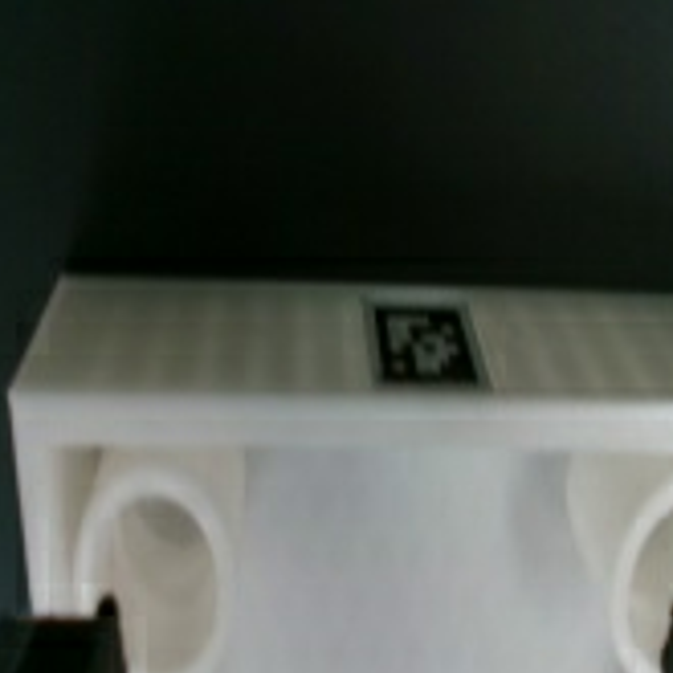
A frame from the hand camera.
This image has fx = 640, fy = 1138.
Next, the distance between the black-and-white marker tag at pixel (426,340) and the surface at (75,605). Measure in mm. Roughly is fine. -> 81
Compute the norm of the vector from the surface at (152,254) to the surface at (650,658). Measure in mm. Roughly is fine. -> 126
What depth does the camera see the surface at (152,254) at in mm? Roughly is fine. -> 147
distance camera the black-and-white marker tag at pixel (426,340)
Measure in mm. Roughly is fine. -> 139
